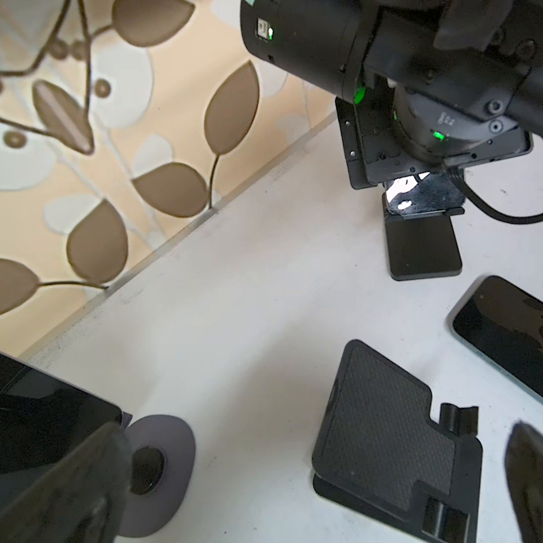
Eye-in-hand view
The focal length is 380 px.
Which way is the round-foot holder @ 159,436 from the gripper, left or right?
Left.
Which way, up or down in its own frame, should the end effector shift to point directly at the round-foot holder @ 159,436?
Down.
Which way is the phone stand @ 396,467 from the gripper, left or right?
Right.
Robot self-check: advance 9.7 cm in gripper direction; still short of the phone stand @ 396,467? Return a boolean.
False
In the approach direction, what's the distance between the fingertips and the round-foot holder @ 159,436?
6.3 in.
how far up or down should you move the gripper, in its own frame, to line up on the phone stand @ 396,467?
Down: 4.5 in.
